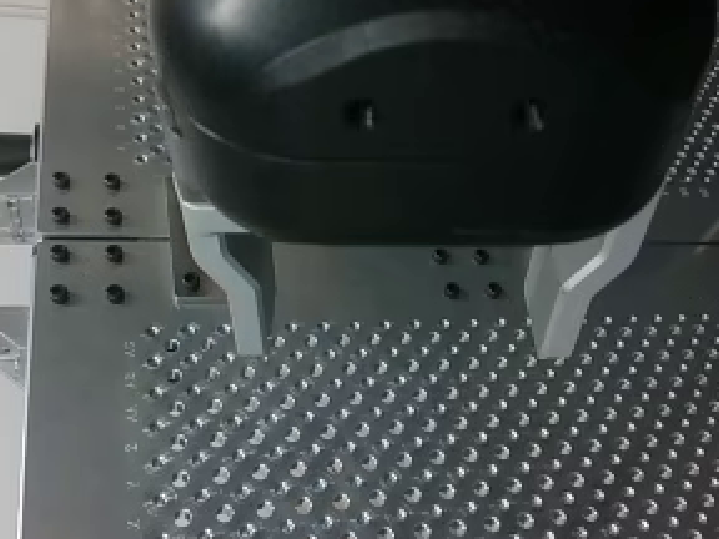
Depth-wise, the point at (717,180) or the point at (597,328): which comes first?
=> point at (597,328)
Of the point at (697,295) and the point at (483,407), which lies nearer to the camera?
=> point at (483,407)
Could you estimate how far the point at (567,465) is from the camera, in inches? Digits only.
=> 17.2
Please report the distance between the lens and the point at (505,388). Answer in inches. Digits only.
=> 18.2
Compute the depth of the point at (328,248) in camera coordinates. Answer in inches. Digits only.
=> 19.6
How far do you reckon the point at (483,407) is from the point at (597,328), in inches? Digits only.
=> 4.6
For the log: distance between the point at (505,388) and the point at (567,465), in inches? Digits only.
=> 2.2
